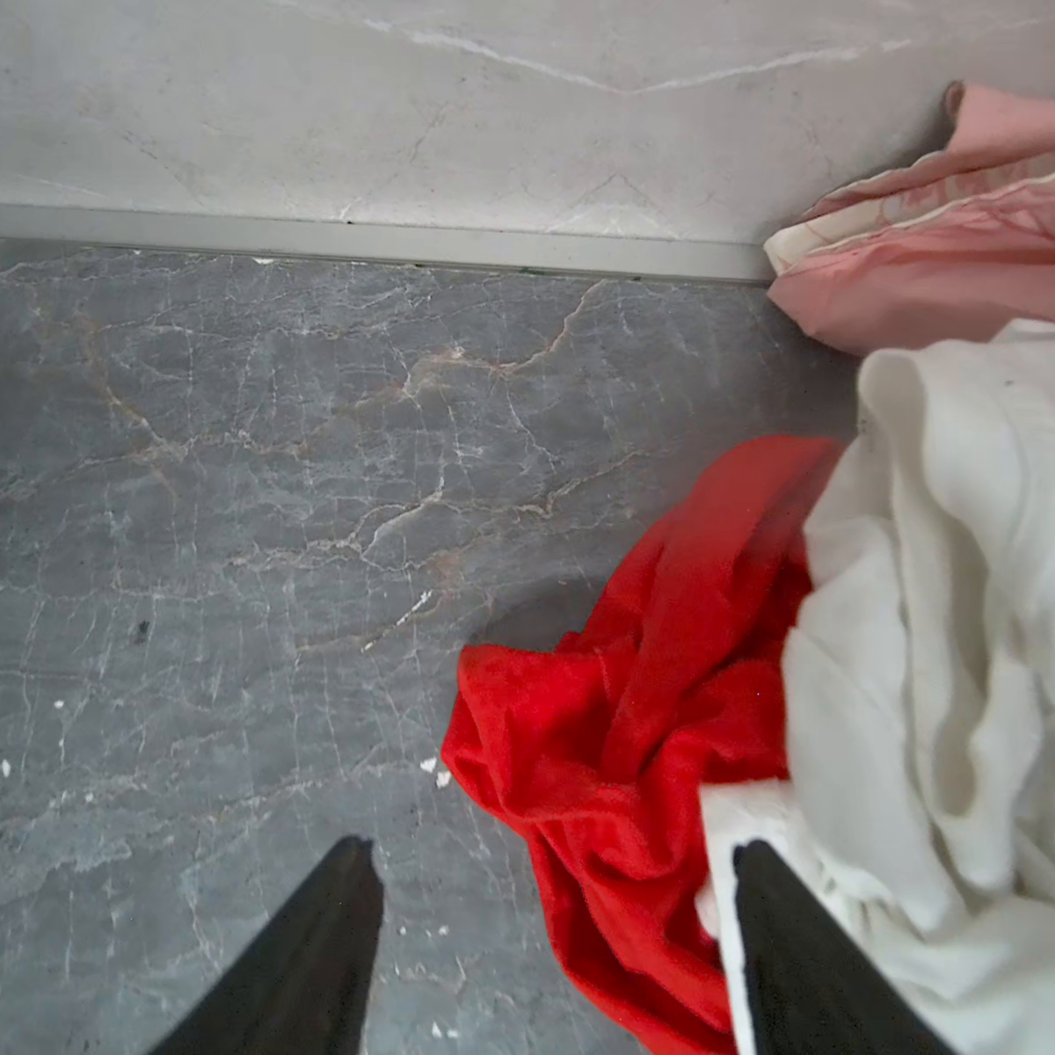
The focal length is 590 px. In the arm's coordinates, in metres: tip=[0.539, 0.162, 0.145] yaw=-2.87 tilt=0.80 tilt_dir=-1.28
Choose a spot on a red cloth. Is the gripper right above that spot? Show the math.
Red cloth: pixel (589, 734)
Going straight down, the gripper lands at: (557, 815)
Offset right in the picture ≈ 0.009 m
Offset up in the picture ≈ 0.019 m
Picture right, in the arm's axes = (cos(yaw), sin(yaw)) = (cos(-2.87), sin(-2.87)) = (-0.963, -0.268)
Picture up, in the arm's axes = (-sin(yaw), cos(yaw)) = (0.268, -0.963)
Move = offset right · picture right + offset up · picture up = 0.009 · (-0.963, -0.268) + 0.019 · (0.268, -0.963) = (-0.004, -0.021) m
New position = tip + move = (0.539, 0.162) + (-0.004, -0.021) = (0.535, 0.141) m
Length of the move = √((-0.004)² + (-0.021)²) = 0.021 m
Lined up (within 0.02 m)? 0.021 ≥ 0.02, so no
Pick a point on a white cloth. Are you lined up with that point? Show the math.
White cloth: pixel (1046, 521)
Going straight down, the gripper lands at: (557, 815)
Offset right in the picture ≈ 0.105 m
Offset up in the picture ≈ 0.058 m
Picture right, in the arm's axes = (cos(yaw), sin(yaw)) = (cos(-2.87), sin(-2.87)) = (-0.963, -0.268)
Picture up, in the arm's axes = (-sin(yaw), cos(yaw)) = (0.268, -0.963)
Move = offset right · picture right + offset up · picture up = 0.105 · (-0.963, -0.268) + 0.058 · (0.268, -0.963) = (-0.086, -0.084) m
New position = tip + move = (0.539, 0.162) + (-0.086, -0.084) = (0.453, 0.078) m
Length of the move = √((-0.086)² + (-0.084)²) = 0.120 m
Lined up (within 0.02 m)? 0.120 ≥ 0.02, so no
